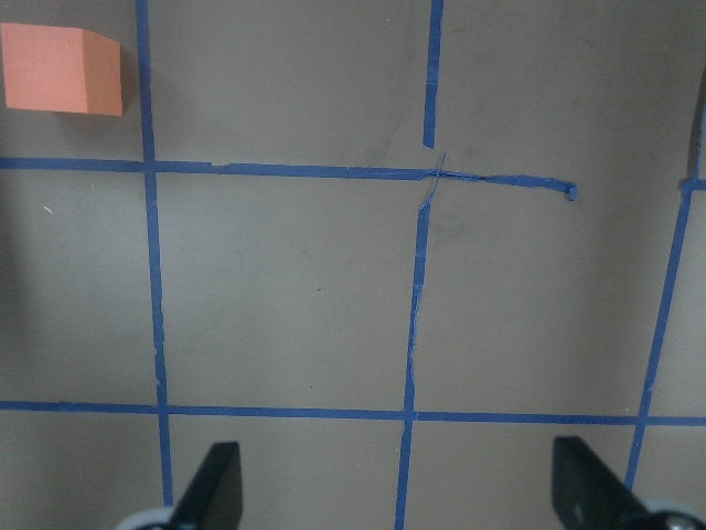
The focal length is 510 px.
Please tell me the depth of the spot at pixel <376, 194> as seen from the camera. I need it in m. about 0.458 m
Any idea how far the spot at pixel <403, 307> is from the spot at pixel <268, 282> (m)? about 0.129 m
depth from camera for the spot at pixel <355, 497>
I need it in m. about 0.537 m
